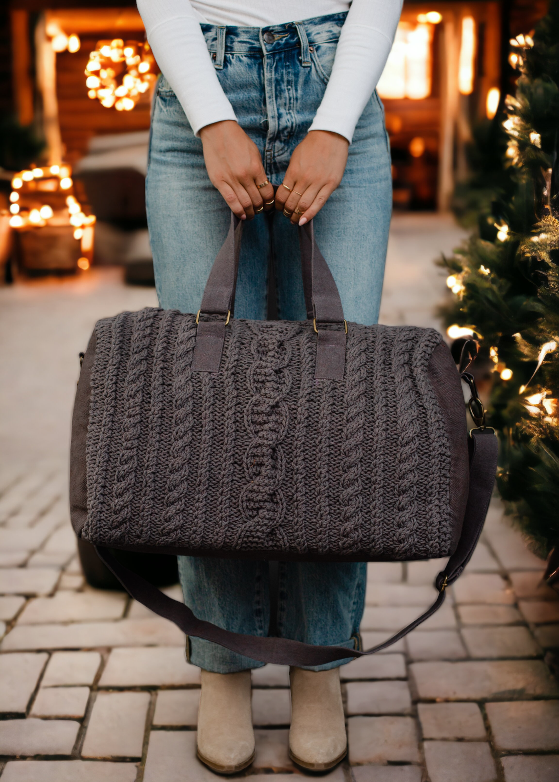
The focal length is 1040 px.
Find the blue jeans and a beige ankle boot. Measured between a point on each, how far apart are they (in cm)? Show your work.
Blue jeans: at (193, 248), depth ~ 147.4 cm
Beige ankle boot: at (225, 721), depth ~ 155.9 cm
Gap across the image ~ 70.3 cm
Depth gap = 155.9 - 147.4 = 8.5 cm
Distance = sqrt(gap across the image**2 + depth gap**2) = sqrt(70.3**2 + 8.5**2) = 70.8 cm
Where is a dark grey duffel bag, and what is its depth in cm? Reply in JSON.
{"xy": [274, 443], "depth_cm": 132.8}
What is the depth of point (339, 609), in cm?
154.1
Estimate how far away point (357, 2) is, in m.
1.423
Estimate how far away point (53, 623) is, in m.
1.946
